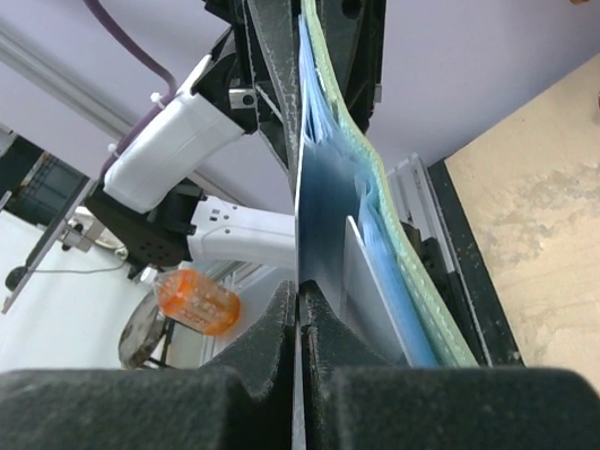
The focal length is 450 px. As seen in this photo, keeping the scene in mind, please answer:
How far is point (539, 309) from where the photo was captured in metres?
0.471

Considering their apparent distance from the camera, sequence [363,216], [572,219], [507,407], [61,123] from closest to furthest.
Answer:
1. [507,407]
2. [363,216]
3. [572,219]
4. [61,123]

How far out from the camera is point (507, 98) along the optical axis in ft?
2.271

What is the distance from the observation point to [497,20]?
0.617 meters

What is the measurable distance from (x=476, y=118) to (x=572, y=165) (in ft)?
0.692

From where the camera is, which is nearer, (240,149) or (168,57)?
(168,57)

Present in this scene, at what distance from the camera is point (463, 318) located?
20.85 inches

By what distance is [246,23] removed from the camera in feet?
0.669

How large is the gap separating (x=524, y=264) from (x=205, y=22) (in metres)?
0.515

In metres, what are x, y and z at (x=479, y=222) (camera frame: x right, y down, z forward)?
(0.243, -0.004, 0.598)

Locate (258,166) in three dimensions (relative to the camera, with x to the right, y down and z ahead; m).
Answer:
(-0.073, -0.101, 0.783)

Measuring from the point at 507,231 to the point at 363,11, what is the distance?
0.455 m

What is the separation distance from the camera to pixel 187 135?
1.230 ft

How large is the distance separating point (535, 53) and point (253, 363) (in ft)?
2.357

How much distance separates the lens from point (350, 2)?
18.0 centimetres

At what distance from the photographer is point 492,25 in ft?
2.036

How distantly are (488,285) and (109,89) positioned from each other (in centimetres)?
60.7

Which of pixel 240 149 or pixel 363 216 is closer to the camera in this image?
pixel 363 216

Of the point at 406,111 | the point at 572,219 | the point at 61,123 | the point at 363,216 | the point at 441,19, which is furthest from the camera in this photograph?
the point at 61,123

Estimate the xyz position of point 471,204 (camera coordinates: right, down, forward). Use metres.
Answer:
(0.243, -0.029, 0.627)

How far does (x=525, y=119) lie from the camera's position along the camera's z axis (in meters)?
0.637

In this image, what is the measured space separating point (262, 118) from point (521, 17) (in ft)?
1.819

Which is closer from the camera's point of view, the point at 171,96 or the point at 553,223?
the point at 171,96
